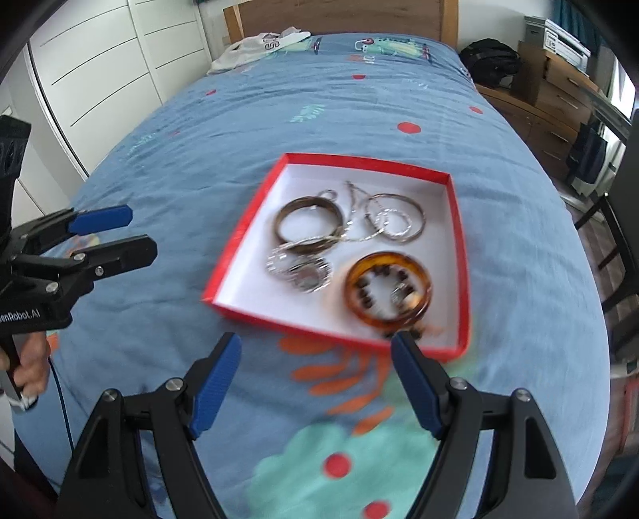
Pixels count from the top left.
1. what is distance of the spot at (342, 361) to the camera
around 7.1 inches
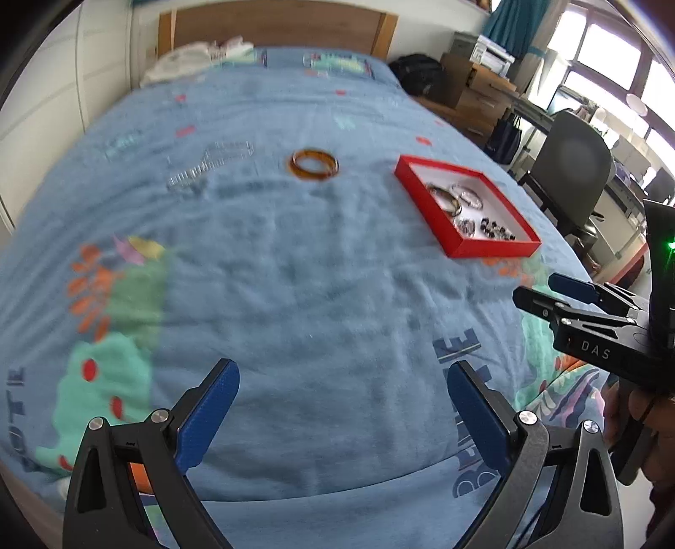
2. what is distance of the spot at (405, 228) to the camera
around 12.6 inches
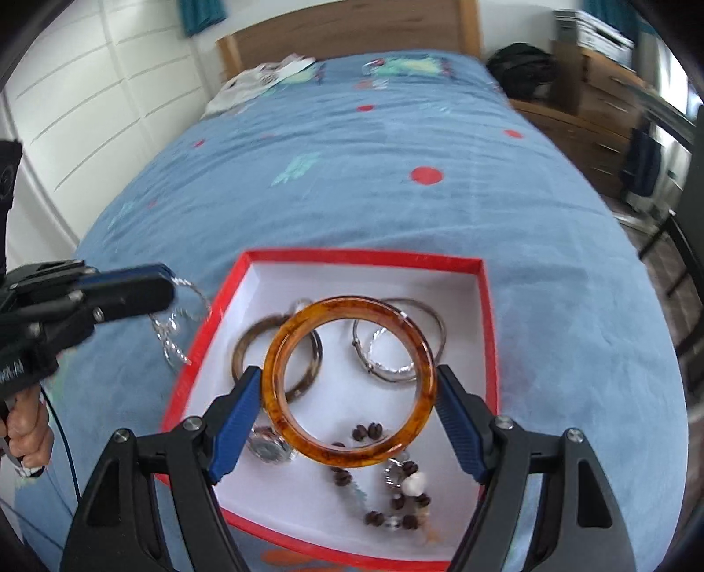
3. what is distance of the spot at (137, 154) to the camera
around 39.1 inches
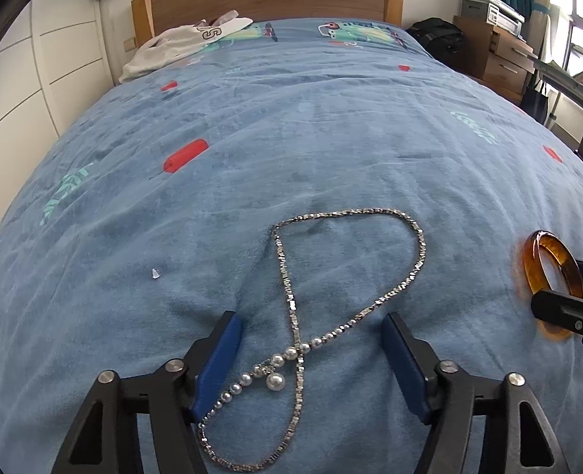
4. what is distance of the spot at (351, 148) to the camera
around 7.5 inches
